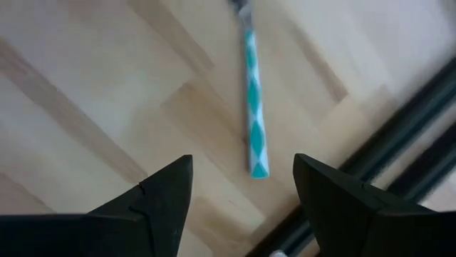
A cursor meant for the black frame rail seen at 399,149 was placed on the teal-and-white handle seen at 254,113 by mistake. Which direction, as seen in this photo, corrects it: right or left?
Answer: Right.
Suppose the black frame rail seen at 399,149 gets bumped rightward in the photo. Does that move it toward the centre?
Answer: No.
